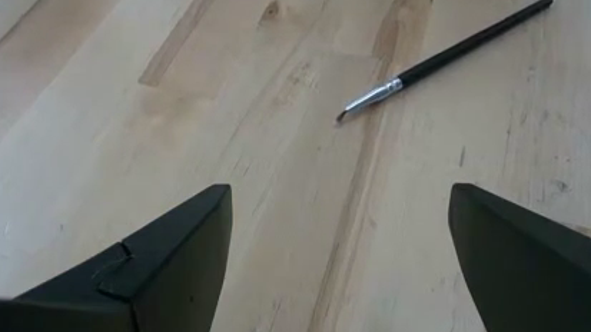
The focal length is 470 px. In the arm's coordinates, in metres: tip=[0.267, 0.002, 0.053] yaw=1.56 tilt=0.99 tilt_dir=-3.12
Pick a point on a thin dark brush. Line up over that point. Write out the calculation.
Thin dark brush: pixel (448, 57)
Spot straight below the gripper: (340, 287)
Error right in the image ≈ 0.056 m
Error up in the image ≈ 0.105 m
Image right, in the arm's axes = (cos(yaw), sin(yaw)) = (cos(1.56), sin(1.56)) = (0.011, 1.000)
Image up, in the arm's axes = (-sin(yaw), cos(yaw)) = (-1.000, 0.011)
Move = error right × image right + error up × image up = 0.056 × (0.011, 1.000) + 0.105 × (-1.000, 0.011) = (-0.104, 0.057) m
Goal = tip + move = (0.267, 0.002) + (-0.104, 0.057) = (0.163, 0.059) m
Length of the move = √((-0.104)² + 0.057²) = 0.119 m
Lined up before moving (within 0.02 m)? 0.119 ≥ 0.02, so no
